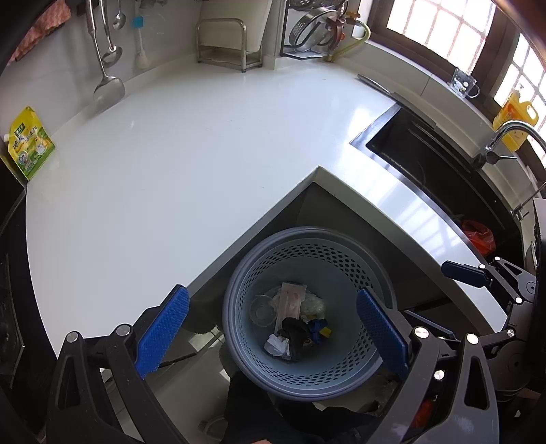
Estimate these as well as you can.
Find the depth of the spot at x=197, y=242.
8.8 in
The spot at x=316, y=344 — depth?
17.3 in
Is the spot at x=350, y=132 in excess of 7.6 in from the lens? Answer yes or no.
yes
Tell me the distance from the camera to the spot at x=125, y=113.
13.7 in
